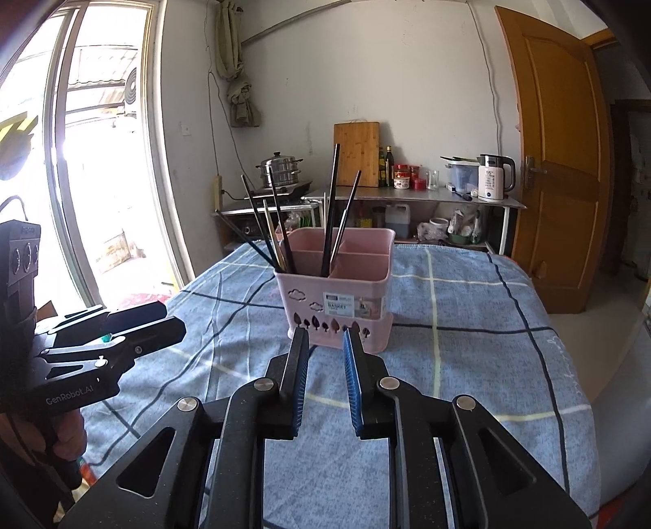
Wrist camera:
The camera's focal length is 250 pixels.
The surface at (x=338, y=266) has a depth from the camera of 33.2 centimetres.
Measured from the camera, the surface at (x=241, y=156) is 166.6 centimetres away.
From where the picture was taken, the surface at (x=134, y=254) is about 315.3 centimetres away.
Looking through the camera, the surface at (x=142, y=168) is about 113.3 centimetres away.
The image puts the surface at (x=244, y=134) at a depth of 166.4 centimetres.
